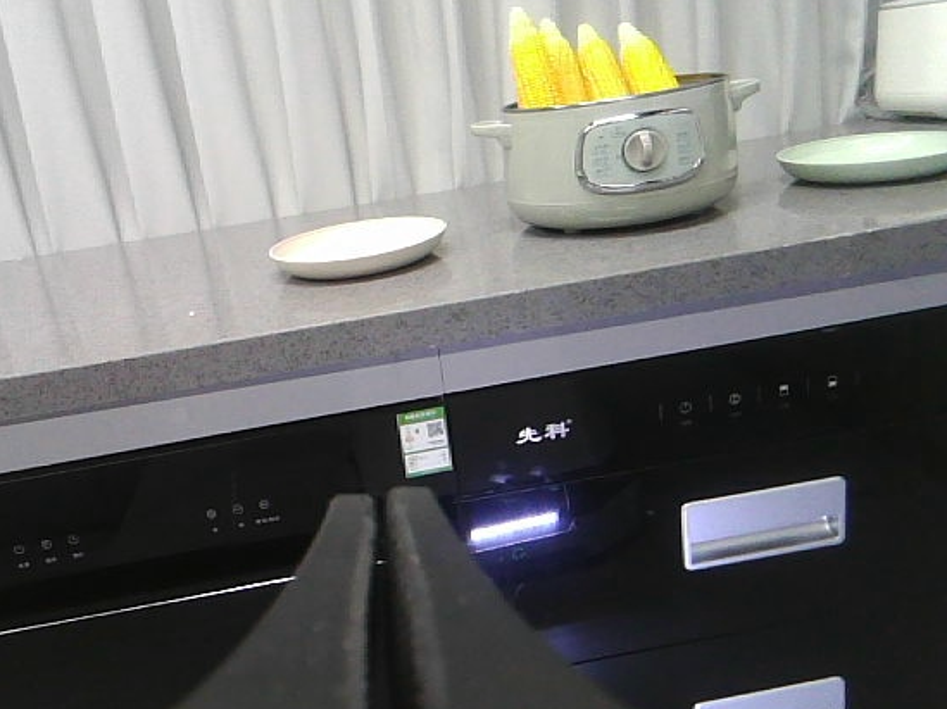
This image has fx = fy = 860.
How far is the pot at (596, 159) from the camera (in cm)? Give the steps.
Physical size ≈ 23.3 cm
Endpoints: (505, 175), (735, 137)
Size in pixels = √((735 − 505)² + (175 − 137)²) = 233 px
Distance = focal length × physical size ÷ size in pixels = 860 × 23.3 ÷ 233 = 86.0 cm
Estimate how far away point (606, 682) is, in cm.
90.0
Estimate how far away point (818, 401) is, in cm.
82.1
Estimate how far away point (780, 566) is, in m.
0.874
